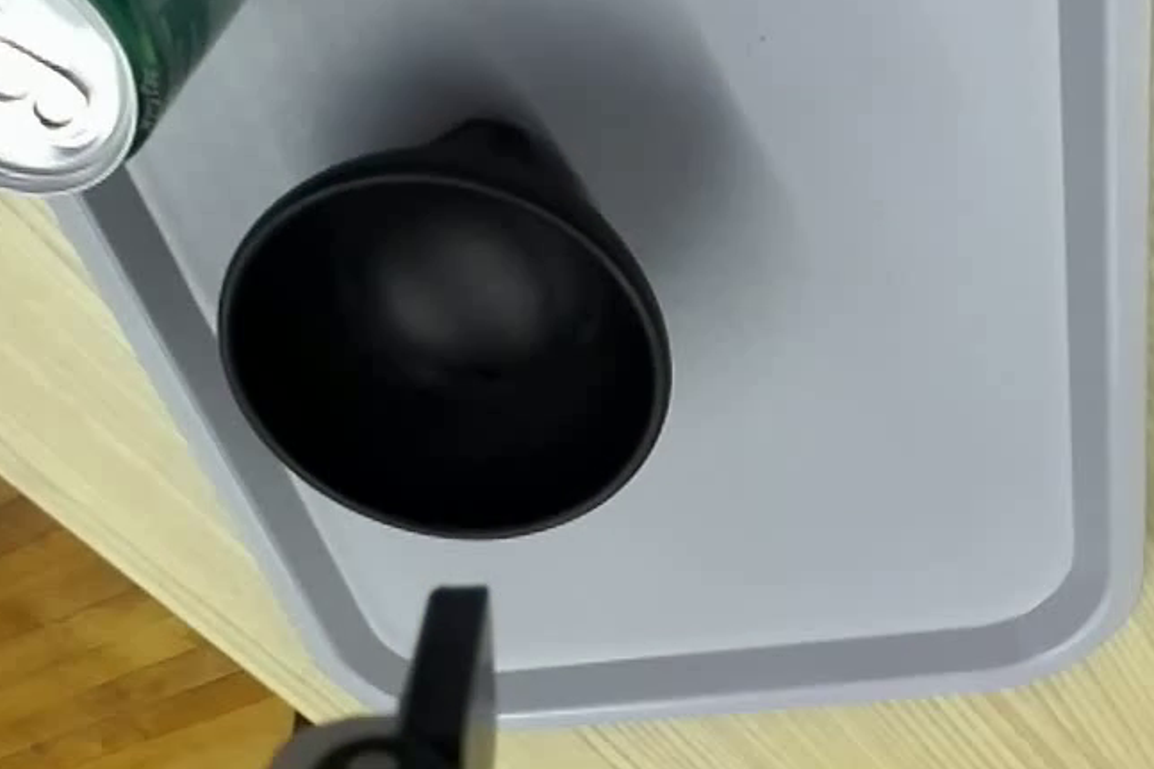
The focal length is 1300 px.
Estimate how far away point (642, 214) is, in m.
0.383
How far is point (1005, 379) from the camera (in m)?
0.408
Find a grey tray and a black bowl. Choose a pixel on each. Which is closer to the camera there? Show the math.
Grey tray: at (821, 50), depth ≈ 34.6 cm
Black bowl: at (448, 363), depth ≈ 40.3 cm
Comparison: 34.6 < 40.3
Closer to the camera: grey tray
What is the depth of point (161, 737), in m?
1.799
